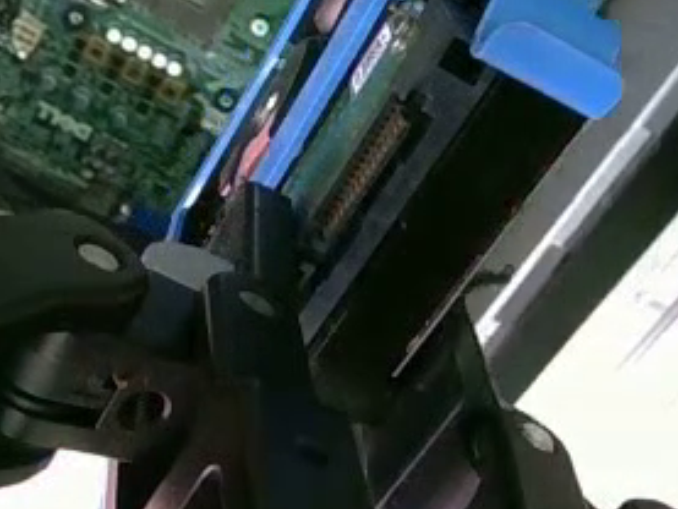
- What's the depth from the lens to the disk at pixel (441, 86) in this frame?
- Approx. 5.1 inches
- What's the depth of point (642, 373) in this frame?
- Approx. 21.1 inches
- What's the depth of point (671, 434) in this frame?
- Approx. 21.8 inches
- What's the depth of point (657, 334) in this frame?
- Approx. 20.7 inches
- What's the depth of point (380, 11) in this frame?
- Approx. 5.7 inches
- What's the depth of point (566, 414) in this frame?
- Approx. 21.5 inches
